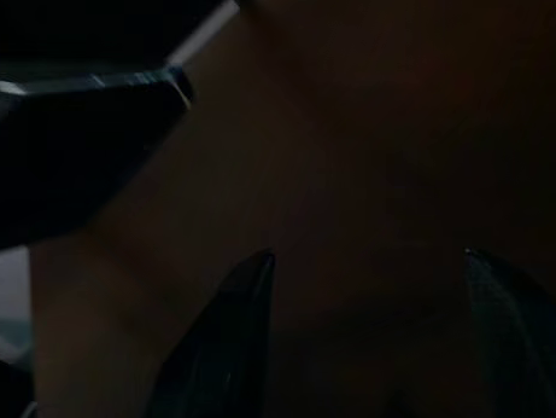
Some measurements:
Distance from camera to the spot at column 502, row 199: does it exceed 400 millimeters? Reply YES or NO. NO
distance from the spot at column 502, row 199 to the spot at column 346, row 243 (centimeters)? 7.2 centimeters
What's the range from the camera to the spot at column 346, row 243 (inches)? 8.9 inches
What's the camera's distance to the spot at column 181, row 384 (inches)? 2.7 inches
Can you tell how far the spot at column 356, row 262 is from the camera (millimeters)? 210 millimeters
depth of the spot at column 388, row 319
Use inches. 6.9 inches
